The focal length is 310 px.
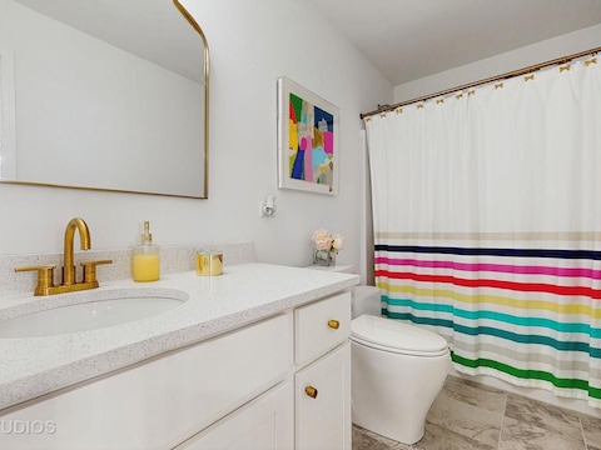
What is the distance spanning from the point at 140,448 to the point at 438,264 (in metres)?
2.03

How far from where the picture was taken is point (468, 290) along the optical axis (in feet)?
6.58

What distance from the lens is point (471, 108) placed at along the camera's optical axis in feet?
6.66

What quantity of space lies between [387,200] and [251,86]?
4.39 feet

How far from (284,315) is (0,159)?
85 centimetres

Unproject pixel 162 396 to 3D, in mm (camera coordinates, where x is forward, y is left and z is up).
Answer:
(509, 239, -294)

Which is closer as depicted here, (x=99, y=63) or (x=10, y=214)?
(x=10, y=214)

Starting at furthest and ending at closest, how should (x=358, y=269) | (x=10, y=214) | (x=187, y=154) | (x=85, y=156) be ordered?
(x=358, y=269)
(x=187, y=154)
(x=85, y=156)
(x=10, y=214)

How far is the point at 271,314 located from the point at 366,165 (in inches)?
78.6

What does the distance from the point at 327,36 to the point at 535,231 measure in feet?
5.70

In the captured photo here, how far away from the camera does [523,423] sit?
64.7 inches

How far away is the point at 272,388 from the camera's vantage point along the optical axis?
0.74 meters

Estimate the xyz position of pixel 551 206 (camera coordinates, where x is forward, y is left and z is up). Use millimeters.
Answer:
(1803, -1366, 99)

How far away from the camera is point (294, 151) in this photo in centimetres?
172

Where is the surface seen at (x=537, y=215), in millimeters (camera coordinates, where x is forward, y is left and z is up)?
(1845, -1325, 52)

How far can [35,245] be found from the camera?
80 cm

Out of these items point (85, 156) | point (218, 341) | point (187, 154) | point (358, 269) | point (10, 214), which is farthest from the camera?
point (358, 269)

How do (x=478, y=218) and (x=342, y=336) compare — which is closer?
(x=342, y=336)

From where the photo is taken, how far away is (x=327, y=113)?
79.5 inches

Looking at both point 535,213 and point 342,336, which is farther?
point 535,213

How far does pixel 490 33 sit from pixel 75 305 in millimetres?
2880

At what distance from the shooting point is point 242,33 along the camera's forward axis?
1443mm

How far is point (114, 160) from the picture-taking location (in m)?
0.98
